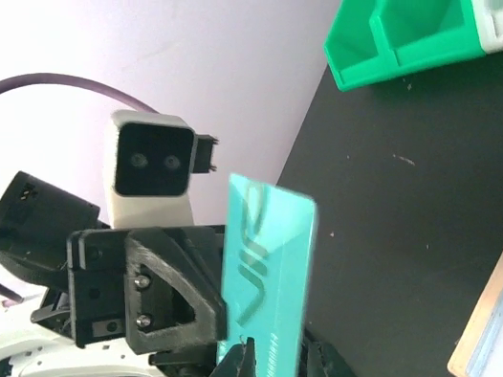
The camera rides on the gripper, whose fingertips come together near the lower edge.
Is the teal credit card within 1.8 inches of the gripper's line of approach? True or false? true
